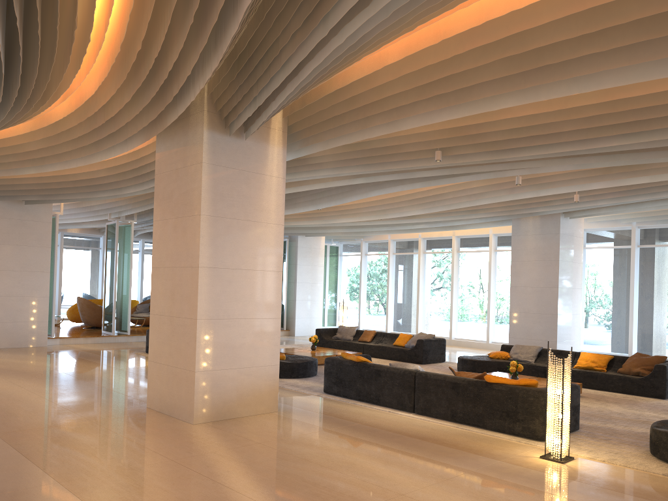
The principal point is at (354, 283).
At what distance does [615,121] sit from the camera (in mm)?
6656

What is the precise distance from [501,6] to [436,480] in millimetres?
4037

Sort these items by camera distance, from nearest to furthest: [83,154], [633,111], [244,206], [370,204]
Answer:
[633,111] < [244,206] < [83,154] < [370,204]

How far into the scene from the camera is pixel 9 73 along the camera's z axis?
21.9 feet

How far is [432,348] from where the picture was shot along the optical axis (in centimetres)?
1338

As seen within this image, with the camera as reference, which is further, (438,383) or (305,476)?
(438,383)

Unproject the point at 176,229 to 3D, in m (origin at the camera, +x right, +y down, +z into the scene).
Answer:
(-2.25, -0.68, 7.32)

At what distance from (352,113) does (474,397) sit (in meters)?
3.75

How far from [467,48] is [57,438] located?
5.65m

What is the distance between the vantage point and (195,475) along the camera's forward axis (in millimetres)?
5039

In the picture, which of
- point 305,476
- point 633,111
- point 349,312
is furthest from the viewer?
point 349,312

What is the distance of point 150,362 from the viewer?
7719 mm

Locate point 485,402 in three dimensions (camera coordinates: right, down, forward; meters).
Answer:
(1.59, 1.44, 7.01)

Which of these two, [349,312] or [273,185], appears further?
[349,312]

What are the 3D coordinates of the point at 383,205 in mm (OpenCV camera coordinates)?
(716, -1913, 14174)

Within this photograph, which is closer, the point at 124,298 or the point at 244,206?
the point at 244,206

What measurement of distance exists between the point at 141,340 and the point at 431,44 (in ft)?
45.2

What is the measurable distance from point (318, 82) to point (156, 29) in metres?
1.66

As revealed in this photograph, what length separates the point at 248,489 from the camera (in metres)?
4.72

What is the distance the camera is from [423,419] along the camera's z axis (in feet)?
24.7

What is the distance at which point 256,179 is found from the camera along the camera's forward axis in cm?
745

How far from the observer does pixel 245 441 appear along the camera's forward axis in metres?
6.20

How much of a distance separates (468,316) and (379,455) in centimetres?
1287
